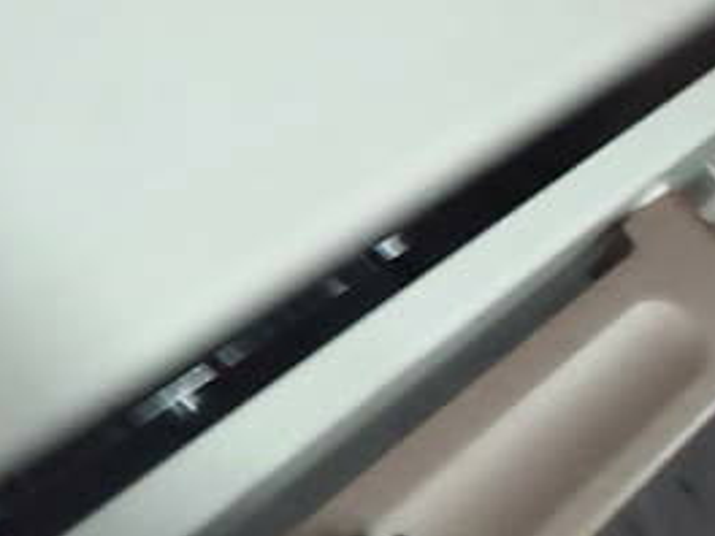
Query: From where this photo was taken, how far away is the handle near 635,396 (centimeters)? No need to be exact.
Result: 14 centimeters, roughly.
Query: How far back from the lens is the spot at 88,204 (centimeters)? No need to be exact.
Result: About 13 centimeters.
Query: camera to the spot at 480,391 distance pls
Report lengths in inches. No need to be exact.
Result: Looks like 5 inches.
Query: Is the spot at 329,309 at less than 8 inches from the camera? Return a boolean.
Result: true
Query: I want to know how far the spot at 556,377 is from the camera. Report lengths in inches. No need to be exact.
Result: It's 5 inches away.
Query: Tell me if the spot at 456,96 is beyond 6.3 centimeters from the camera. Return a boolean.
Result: true
